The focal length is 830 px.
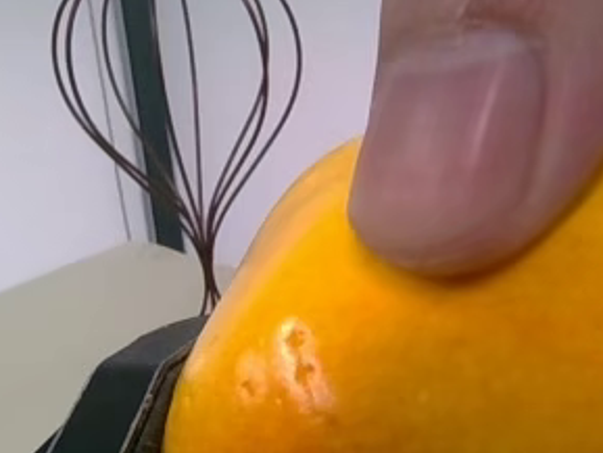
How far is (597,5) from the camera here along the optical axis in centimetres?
6.1

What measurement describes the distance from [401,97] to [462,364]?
20 mm

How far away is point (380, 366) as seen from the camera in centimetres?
6.0

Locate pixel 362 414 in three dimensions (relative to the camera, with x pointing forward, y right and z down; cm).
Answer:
(5.9, 0.4, 1.4)

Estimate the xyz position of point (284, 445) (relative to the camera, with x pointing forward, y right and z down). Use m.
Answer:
(0.061, -0.001, 0.016)

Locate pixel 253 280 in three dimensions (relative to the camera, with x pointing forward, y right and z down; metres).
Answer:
(0.071, -0.004, 0.005)

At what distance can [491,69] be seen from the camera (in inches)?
2.45

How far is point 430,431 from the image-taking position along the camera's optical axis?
0.058 metres

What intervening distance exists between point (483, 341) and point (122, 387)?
3.4cm

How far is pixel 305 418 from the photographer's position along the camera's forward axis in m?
0.060

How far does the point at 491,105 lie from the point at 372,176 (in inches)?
0.39

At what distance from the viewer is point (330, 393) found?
6.0cm

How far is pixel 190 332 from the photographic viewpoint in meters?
0.084

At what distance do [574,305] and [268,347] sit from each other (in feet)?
0.076

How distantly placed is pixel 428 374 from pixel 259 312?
1.5cm

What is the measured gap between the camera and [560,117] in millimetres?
60

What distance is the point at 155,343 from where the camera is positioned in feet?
0.269
